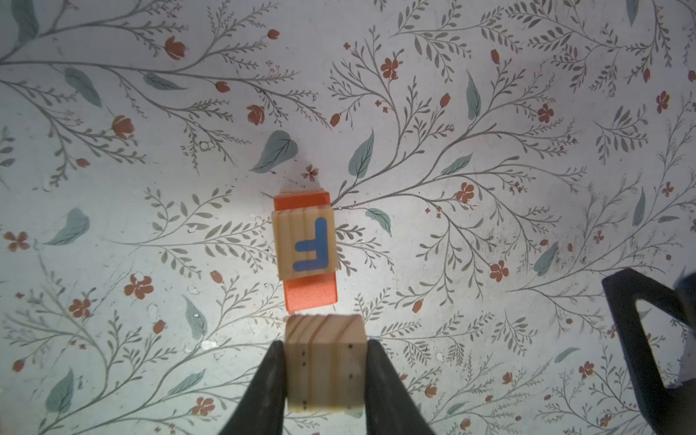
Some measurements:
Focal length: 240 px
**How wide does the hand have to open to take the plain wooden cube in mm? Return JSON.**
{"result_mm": 27}

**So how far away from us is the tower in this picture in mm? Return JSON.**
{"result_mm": 116}

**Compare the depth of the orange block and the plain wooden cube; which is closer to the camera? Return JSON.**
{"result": "plain wooden cube"}

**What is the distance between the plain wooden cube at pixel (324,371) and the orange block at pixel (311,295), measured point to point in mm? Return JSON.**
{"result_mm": 54}

